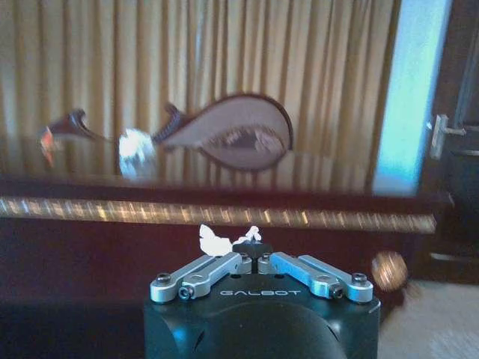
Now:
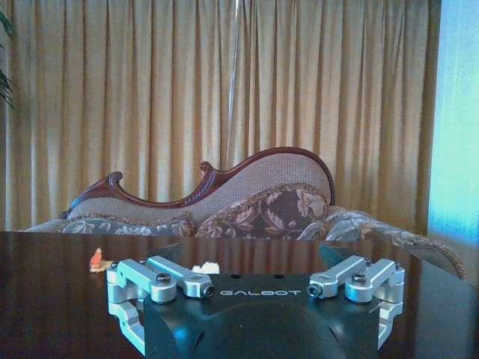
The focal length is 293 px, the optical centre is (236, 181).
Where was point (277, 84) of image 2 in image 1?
[246, 31]
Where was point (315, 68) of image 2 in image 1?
[284, 16]
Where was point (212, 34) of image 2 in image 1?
out of view
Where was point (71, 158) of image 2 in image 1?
[30, 96]
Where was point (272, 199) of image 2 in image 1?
[232, 139]
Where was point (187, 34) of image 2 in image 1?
out of view
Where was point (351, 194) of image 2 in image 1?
[311, 145]
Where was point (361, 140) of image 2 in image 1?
[325, 94]
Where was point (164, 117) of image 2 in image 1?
[129, 59]
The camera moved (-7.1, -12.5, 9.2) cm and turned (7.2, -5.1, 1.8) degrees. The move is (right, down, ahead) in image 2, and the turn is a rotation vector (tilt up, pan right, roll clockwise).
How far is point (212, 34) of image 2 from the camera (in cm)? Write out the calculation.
Same point in image 1: out of view, so can't triangulate
Depth ≈ 224.7 cm
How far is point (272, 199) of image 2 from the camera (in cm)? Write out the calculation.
Same point in image 1: (232, 139)
Lens distortion: small
Without the rotation = (232, 139) rotated by (-7.2, 5.1, -1.8) degrees = (257, 176)
Parallax in y = 176 - 199 = -23 px
Pixels from centre = 176 - 181 = -5 px
Depth = (focal length · move down - pixels from centre · move ahead) / parallax = (293 · (-12.5) - (-5) · 9.2) / (-23) = (-3662.5 - (-46)) / (-23) = -3616.5 / (-23) = 157.2 cm
